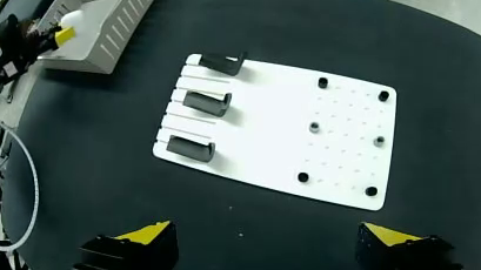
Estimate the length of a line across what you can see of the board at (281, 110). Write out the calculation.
True span ~ 15.8 cm
Endpoints: (265, 188), (290, 67)
Apparent span = sqrt((290 - 265)**2 + (188 - 67)**2) = 124 px
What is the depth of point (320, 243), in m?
0.262
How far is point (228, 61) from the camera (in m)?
0.309
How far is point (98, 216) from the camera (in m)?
0.303
